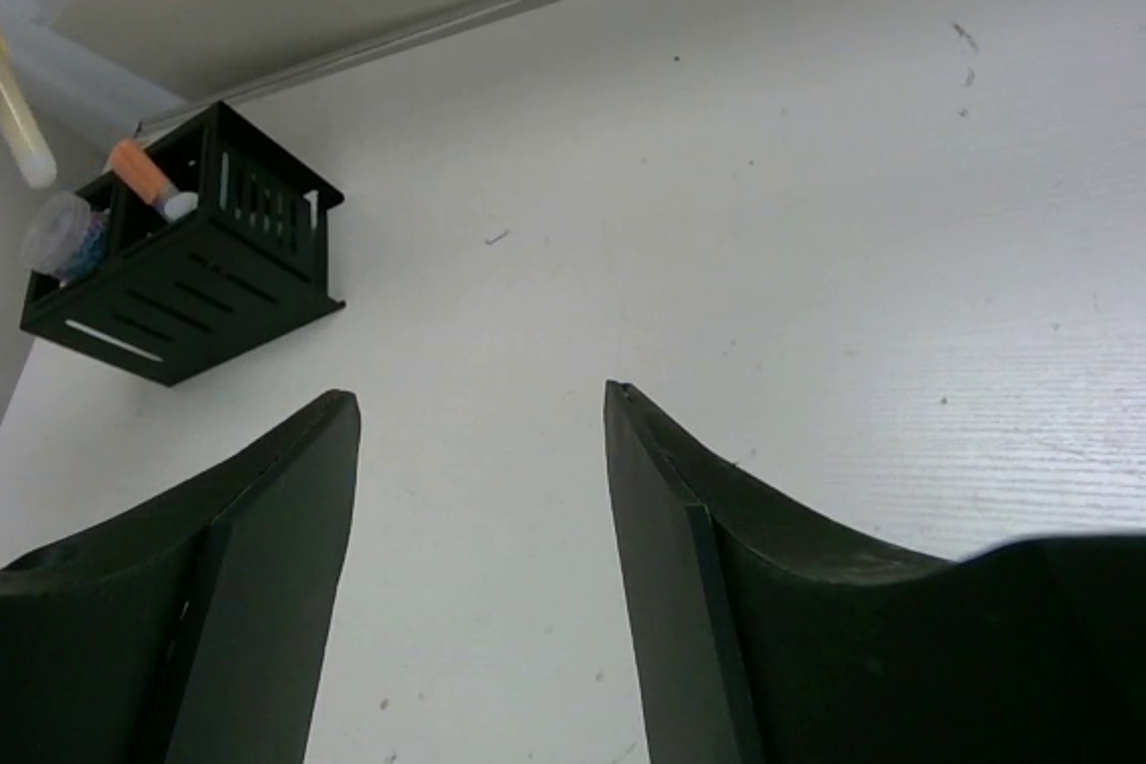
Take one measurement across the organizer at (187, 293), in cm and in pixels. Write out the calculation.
True span ≈ 22.4 cm
Opposite edges: (58, 344), (321, 179)
Span in the image = sqrt((321 - 58)^2 + (344 - 179)^2) = 310 px
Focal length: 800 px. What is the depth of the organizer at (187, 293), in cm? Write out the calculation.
Distance = focal length * true span / span in the image = 800 * 22.4 / 310 = 57.8 cm
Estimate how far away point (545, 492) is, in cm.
43.0
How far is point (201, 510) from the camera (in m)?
0.088
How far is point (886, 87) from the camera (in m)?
0.428
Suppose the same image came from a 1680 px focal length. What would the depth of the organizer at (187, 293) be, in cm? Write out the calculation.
Distance = focal length * true span / span in the image = 1680 * 22.4 / 310 = 121.4 cm
